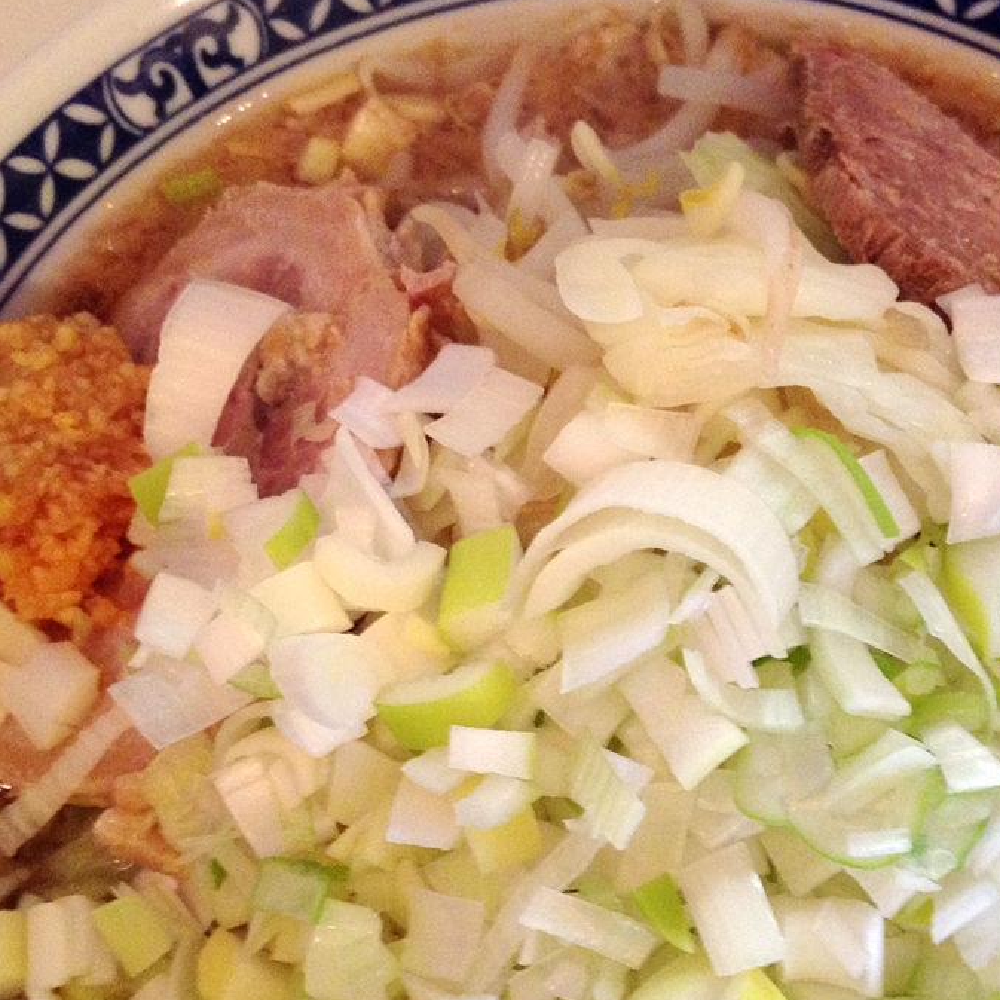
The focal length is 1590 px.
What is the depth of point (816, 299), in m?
0.179
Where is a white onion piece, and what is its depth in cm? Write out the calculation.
Position in the image: (688, 531)
Edge pixels: (534, 535), (789, 540)
Size in pixels = sqrt((789 - 534)**2 + (540 - 535)**2) = 255 px
Physical size ~ 2.6 cm
Depth = focal length * physical size / size in pixels = 1590 * 2.6 / 255 = 16.2 cm
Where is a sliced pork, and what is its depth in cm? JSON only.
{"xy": [944, 201], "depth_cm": 19.8}
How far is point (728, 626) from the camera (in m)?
0.162
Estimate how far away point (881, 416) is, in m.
0.173
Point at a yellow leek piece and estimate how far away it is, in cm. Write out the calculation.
Position in the image: (447, 703)
Edge pixels: (382, 721), (517, 682)
Size in pixels = sqrt((517 - 382)**2 + (721 - 682)**2) = 141 px
Physical size ~ 1.5 cm
Depth = focal length * physical size / size in pixels = 1590 * 1.5 / 141 = 16.9 cm
